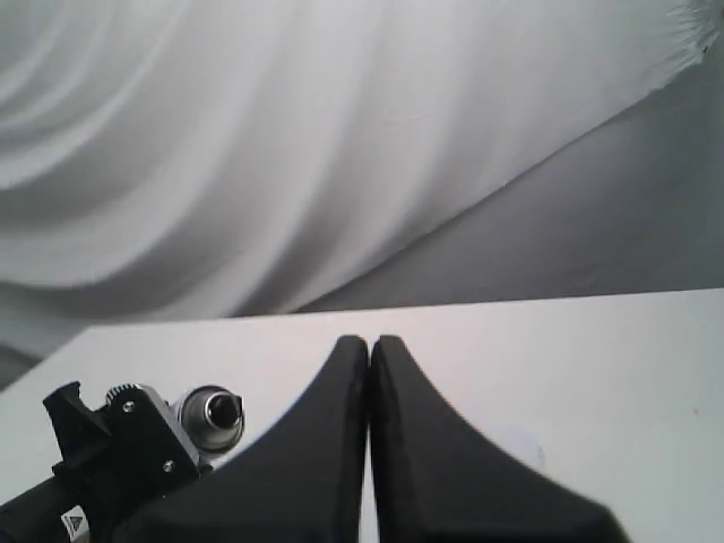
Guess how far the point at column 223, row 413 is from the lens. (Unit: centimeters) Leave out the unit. 44.6
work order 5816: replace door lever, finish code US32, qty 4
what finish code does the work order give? finish code US32
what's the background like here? there's a pale, flat surface with a draped white cloth and a plain grey area behind it.
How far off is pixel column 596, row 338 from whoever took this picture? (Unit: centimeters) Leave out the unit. 61.1
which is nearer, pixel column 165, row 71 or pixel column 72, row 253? pixel column 165, row 71
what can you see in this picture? a black bracket-like part with screws and a round metallic piece, a dark wedge shape in the front, a pale flat surface, a draped white cloth and a grey area behind it.
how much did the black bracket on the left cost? there's no way to tell its price from the photo.
